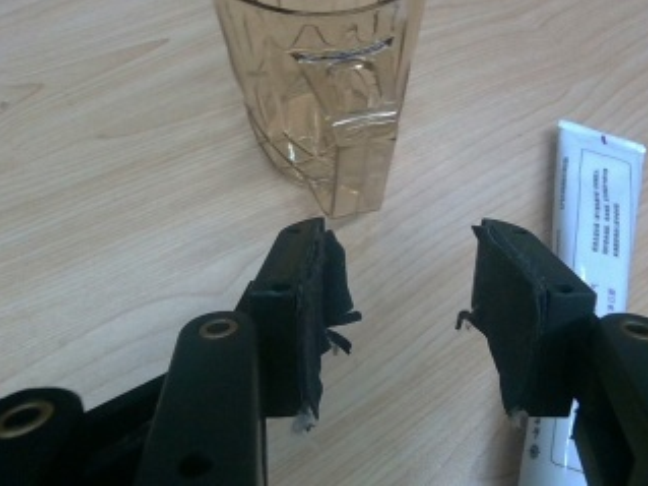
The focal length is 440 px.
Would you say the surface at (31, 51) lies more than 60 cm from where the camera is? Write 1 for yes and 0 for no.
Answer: 0
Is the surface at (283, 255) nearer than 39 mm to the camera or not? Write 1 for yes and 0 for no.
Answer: 0
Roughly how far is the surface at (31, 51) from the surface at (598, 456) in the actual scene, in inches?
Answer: I'd say 12.8 in.
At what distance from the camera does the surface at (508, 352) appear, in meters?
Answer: The depth is 0.082 m.
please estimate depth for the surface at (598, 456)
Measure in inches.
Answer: Around 2.5 in.
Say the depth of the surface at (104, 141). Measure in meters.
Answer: 0.237 m or so.
